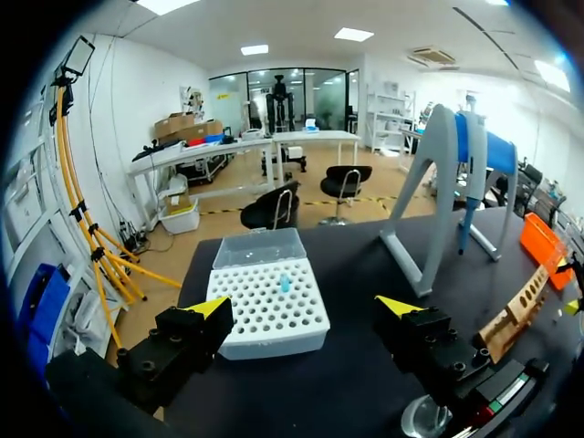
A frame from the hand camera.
Less than 2.1 m from the camera: is that where the spot at pixel x=317, y=110 is?
A: Yes
B: No
Answer: B
What's the z-distance of the spot at pixel x=177, y=101 from the camera?
A: 2.5 m
B: 4.6 m
Answer: A
What distance is there between the spot at pixel x=366, y=261 and the spot at pixel x=346, y=82?
A: 12.7 m
B: 6.0 m
Answer: B
What's the camera's distance to the spot at pixel x=366, y=261?
A: 0.7 m
B: 0.3 m
Answer: B
Need the closer of the spot at pixel x=403, y=278 and the spot at pixel x=431, y=198 to the camera.
A: the spot at pixel x=431, y=198
B: the spot at pixel x=403, y=278
Answer: B
Guess how far the spot at pixel x=346, y=82 is from the lens.
A: 2.4 m
B: 4.4 m
Answer: B
